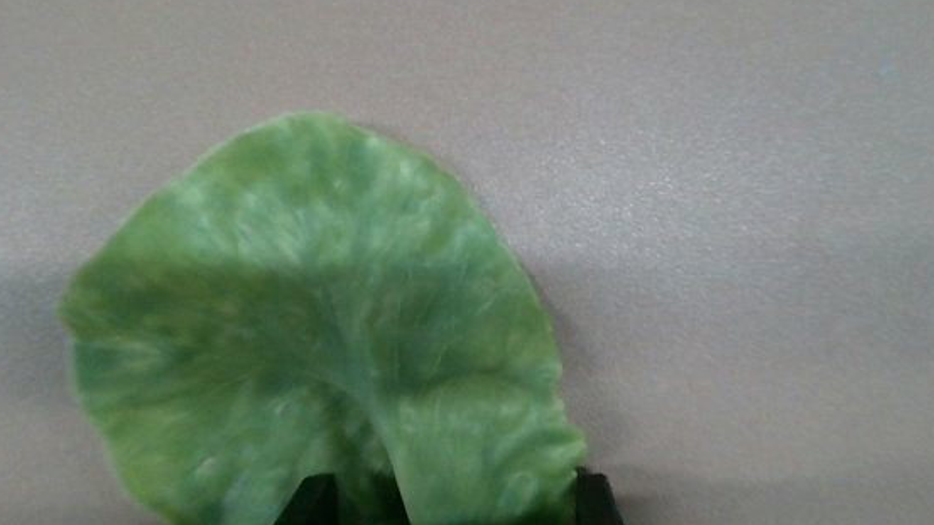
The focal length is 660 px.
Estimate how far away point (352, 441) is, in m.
0.15
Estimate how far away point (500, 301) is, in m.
0.15
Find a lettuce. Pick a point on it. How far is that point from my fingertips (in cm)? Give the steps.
Where the fingertips would meet: pixel (455, 502), depth ≈ 16.4 cm
Lettuce: pixel (311, 331), depth ≈ 14.9 cm
Ahead = object depth - fingertip depth = 14.9 - 16.4 = -1.5 cm
Right of the fingertips ≈ -3.2 cm
Down from the fingertips ≈ -4.4 cm
Total distance = √(ahead² + right² + down²) = √((-1.5)² + (-3.2)² + (-4.4)²) = 5.6 cm
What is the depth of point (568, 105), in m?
0.15
